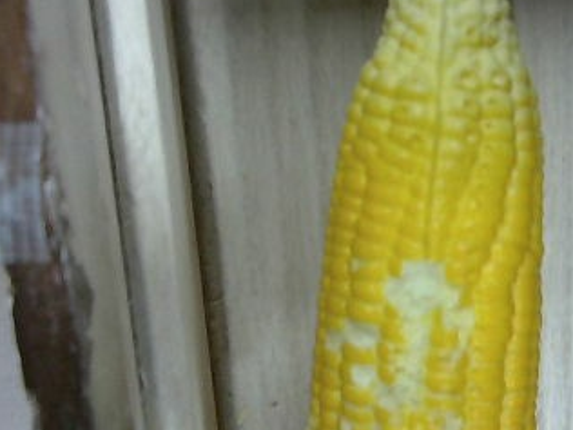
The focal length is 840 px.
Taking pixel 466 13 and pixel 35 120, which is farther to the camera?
pixel 466 13

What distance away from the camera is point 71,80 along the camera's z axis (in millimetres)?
131

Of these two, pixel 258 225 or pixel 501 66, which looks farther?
pixel 258 225

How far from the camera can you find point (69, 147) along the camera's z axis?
0.424 ft

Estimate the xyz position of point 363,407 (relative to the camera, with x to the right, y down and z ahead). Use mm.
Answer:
(15, 37, 164)

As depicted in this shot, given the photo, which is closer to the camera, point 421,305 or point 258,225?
point 421,305

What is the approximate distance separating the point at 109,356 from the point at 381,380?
5.1cm

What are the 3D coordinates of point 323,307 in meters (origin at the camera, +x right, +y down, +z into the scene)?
(0.008, 0.019, 0.173)

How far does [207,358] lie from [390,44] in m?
0.086

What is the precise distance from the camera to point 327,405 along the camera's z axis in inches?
6.72

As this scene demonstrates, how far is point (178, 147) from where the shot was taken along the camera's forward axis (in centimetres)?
17.7

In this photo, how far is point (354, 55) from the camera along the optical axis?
0.194 meters

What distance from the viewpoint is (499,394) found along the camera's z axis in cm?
16.2

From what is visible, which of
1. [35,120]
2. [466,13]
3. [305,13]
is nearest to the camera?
[35,120]

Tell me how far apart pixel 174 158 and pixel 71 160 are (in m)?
0.041

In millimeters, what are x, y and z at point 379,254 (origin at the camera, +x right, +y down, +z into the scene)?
(18, 8, 159)

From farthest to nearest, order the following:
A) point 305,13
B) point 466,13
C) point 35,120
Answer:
point 305,13
point 466,13
point 35,120

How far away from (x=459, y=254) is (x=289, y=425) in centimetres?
8.4

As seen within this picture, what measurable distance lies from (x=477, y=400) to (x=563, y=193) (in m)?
0.066

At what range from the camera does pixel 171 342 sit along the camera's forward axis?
0.167 meters

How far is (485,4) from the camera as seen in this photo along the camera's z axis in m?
0.155

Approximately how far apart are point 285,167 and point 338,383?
5.7 centimetres

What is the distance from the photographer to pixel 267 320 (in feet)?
0.692
